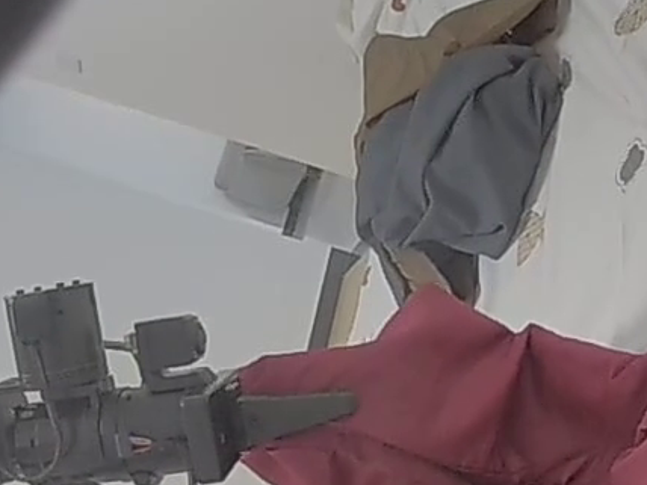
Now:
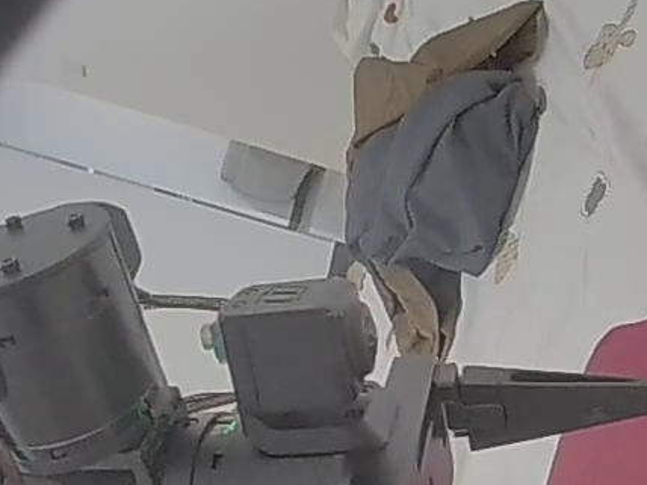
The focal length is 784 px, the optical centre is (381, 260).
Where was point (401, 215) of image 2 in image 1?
[417, 193]
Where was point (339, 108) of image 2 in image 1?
[345, 98]
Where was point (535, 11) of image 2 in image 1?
out of view
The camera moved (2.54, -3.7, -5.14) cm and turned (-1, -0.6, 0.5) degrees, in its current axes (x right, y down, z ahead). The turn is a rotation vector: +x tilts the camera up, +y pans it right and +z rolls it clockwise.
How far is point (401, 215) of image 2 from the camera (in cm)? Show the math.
Match in image 1: (417, 193)
Lens distortion: small
Without the rotation = (417, 193) rotated by (1, 0.6, -0.5) degrees = (425, 179)
Parallax in y = 179 - 215 = -36 px
Pixels from centre = 179 - 260 = -81 px
Depth = (focal length * move down - pixels from centre * move ahead) / parallax = (784 * (-3.7) - (-81) * (-5.14)) / (-36) = (-2900.8 - 416.34) / (-36) = -3317.14 / (-36) = 92.1 cm
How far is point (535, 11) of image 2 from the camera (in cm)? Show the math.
Match in image 1: out of view, so can't triangulate
Estimated depth ≈ 94.9 cm
